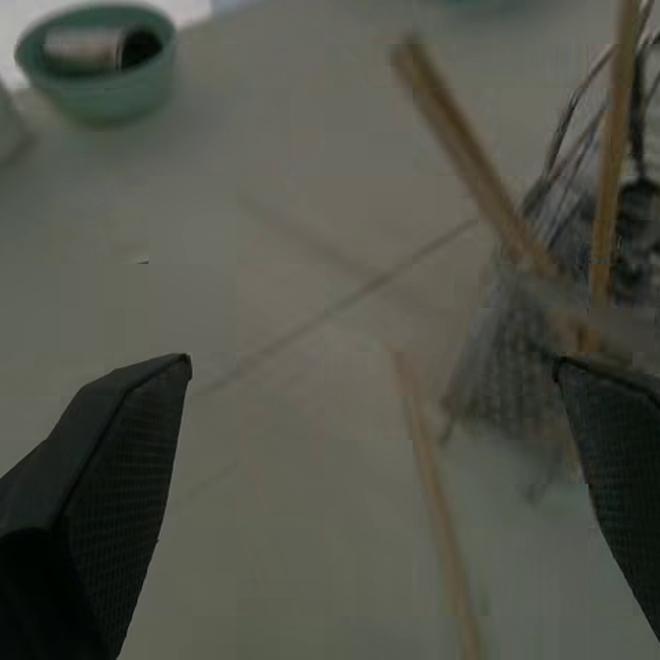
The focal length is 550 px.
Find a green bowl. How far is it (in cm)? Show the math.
Location: (139, 92)
Edge pixels: (18, 63), (173, 63)
Span in pixels = 173 − 18 = 155 px
Physical span ≈ 11.8 cm
Depth = focal length × physical span / span in pixels = 550 × 11.8 / 155 = 41.9 cm
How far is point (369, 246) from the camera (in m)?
0.360
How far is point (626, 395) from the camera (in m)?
0.079
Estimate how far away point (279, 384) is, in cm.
30.4
